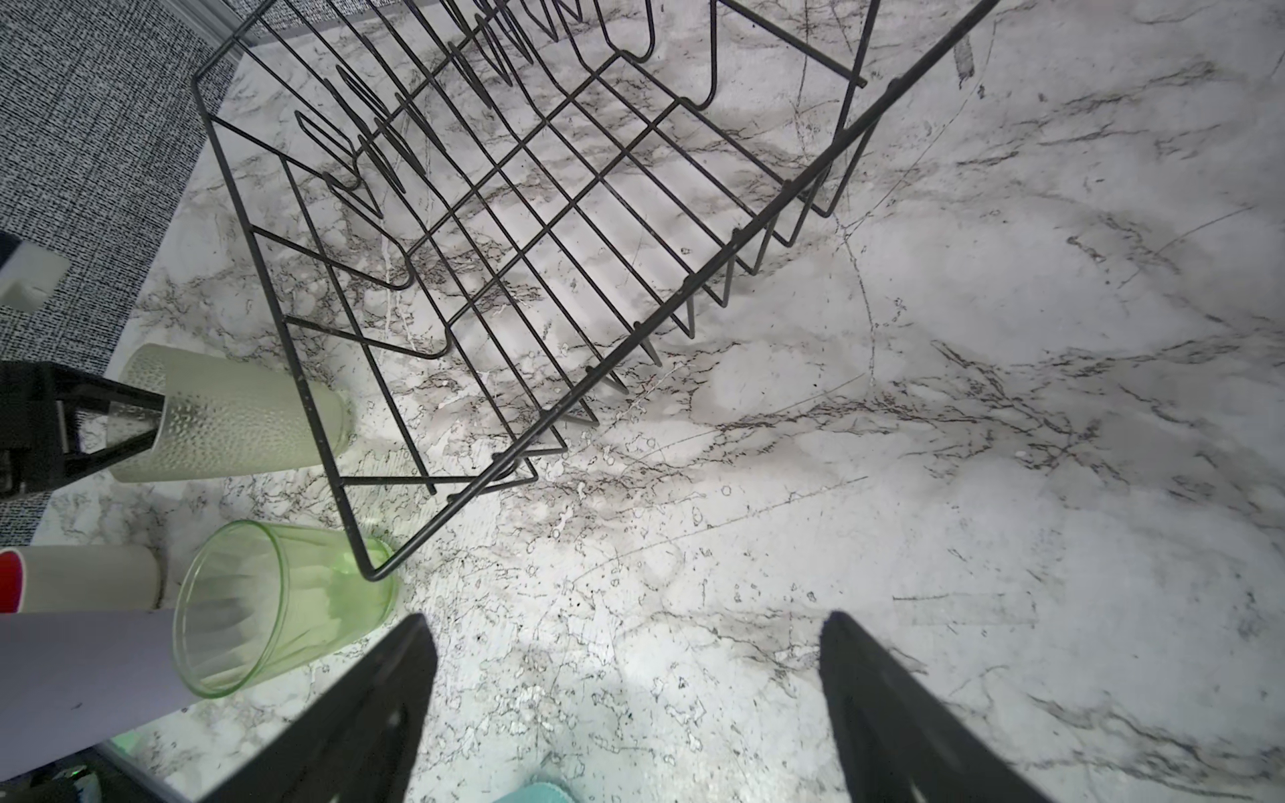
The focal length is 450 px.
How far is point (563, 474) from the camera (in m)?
0.299
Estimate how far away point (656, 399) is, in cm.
29.1
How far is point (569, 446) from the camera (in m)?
0.303
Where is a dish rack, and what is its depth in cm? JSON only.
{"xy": [479, 129], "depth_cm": 41.2}
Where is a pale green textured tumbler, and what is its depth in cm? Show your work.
Pixel: (288, 614)
Edge pixels: (244, 520), (303, 664)
Span in pixels = √((303 - 244)² + (664 - 520)²) = 156 px
Actual span ≈ 8.3 cm
Distance from the camera = focal length · actual span / span in pixels = 450 · 8.3 / 156 = 23.9 cm
